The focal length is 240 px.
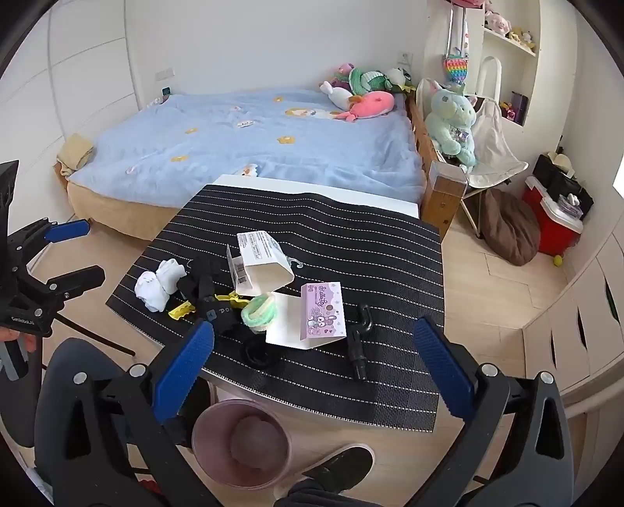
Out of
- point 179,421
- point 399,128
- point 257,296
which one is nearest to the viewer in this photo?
point 257,296

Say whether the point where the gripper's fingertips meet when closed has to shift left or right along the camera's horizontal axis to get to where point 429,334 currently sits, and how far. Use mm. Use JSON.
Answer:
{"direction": "right", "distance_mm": 51}

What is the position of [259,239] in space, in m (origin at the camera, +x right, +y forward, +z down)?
(-0.058, 0.263, -0.015)

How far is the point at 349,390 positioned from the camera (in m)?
0.192

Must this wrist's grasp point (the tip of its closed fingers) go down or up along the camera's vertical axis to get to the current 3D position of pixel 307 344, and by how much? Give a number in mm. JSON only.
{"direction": "down", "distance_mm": 48}

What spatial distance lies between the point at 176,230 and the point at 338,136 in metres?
0.658

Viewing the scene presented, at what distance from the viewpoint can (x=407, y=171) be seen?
0.486 m

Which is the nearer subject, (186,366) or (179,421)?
(186,366)

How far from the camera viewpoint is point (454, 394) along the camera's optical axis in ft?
0.210

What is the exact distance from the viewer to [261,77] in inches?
50.26

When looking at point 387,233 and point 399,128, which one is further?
point 399,128

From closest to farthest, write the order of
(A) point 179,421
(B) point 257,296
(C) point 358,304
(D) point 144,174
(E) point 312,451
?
(B) point 257,296 → (C) point 358,304 → (A) point 179,421 → (E) point 312,451 → (D) point 144,174

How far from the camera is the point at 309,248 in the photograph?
31.1cm

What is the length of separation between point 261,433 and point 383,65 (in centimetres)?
172.9

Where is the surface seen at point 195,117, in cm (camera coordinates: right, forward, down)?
(-66.2, 110.1, -77.4)

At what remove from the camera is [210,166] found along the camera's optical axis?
2.023 feet

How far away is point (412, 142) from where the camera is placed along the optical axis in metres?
0.637

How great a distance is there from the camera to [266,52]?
1136 mm

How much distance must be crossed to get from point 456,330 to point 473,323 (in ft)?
0.299

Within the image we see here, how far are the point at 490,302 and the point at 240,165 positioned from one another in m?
1.035

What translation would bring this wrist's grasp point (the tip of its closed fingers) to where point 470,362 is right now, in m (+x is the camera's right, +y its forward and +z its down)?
(0.058, -0.062, 0.004)

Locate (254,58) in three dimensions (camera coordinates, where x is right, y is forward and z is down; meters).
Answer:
(-0.379, 1.180, -1.298)

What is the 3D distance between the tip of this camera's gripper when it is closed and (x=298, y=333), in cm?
10.5

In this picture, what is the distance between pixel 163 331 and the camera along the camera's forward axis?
22.8 centimetres

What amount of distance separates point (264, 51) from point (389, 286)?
1654mm

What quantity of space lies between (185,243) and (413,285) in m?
0.321

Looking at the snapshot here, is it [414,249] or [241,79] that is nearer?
[414,249]
